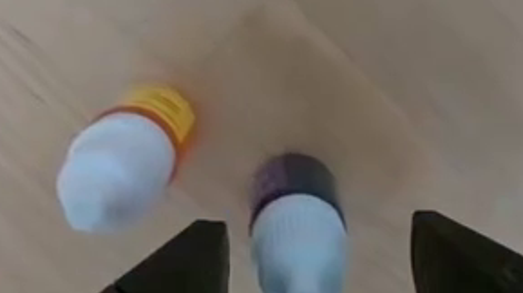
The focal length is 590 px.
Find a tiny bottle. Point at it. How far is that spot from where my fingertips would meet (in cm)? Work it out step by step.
Where the fingertips would meet: pixel (322, 233), depth: about 10.9 cm
Tiny bottle: pixel (123, 156), depth: about 9.2 cm
Forward = object depth - fingertip depth = 9.2 - 10.9 = -1.7 cm
Right of the fingertips: about -3.3 cm
Down from the fingertips: about -1.5 cm
Total distance = sqrt(forward^2 + right^2 + down^2) = sqrt((-1.7)^2 + (-3.3)^2 + (-1.5)^2) = 4.0 cm
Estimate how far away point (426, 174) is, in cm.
13.0
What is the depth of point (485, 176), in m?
0.130
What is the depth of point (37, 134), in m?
0.130
